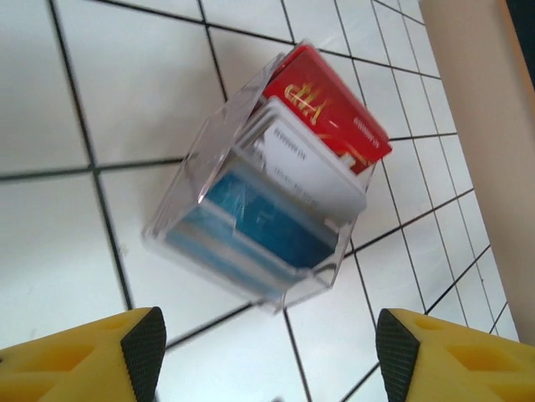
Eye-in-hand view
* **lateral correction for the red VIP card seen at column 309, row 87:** right by 0.023 m
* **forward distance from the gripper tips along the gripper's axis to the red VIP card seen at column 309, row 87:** 0.131 m
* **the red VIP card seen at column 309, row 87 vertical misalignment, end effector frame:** up by 0.047 m
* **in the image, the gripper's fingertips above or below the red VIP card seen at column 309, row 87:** below
